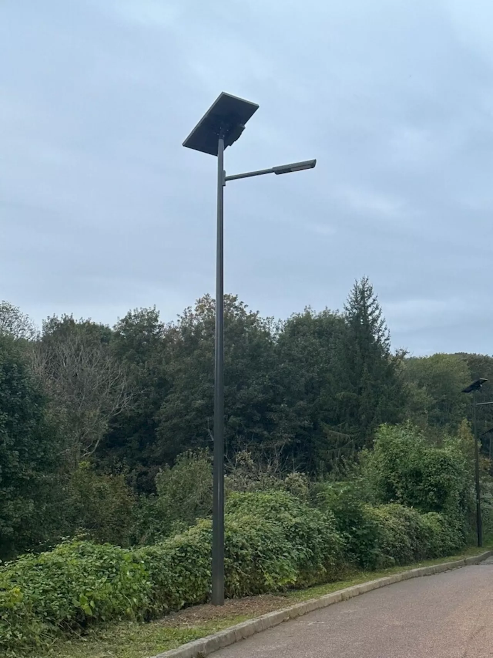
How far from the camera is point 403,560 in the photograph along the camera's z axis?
54.6ft

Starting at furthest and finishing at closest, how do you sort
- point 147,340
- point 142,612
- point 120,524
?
point 147,340 > point 120,524 > point 142,612

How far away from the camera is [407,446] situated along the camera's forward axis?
75.5 feet

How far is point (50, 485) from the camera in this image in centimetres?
2233

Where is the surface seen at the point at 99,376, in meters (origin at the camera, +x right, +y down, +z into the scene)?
(-8.19, 2.66, 36.06)

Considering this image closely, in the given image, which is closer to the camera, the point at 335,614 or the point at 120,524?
the point at 335,614

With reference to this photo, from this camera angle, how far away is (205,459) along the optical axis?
2867 cm

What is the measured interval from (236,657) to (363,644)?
4.68 feet

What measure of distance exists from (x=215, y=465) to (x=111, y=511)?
17.5m

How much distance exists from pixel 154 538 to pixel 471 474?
15.9m

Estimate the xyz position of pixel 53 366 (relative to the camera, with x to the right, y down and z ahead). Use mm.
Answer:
(-10552, 2073, 35250)

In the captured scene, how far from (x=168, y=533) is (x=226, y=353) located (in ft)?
85.2

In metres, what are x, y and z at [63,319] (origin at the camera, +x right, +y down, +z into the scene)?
(-11.89, -0.64, 41.91)

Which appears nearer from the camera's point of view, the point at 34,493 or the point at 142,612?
the point at 142,612

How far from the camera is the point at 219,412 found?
8891 millimetres

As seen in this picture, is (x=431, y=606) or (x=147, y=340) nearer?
(x=431, y=606)

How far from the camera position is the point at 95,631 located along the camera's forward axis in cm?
651

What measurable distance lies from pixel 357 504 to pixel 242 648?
7643 mm

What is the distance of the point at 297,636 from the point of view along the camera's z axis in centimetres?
725

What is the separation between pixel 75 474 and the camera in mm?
25266

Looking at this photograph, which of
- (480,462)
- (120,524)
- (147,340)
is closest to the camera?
(120,524)

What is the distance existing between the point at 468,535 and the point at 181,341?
912 inches

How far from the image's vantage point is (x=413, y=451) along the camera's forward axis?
22.8m
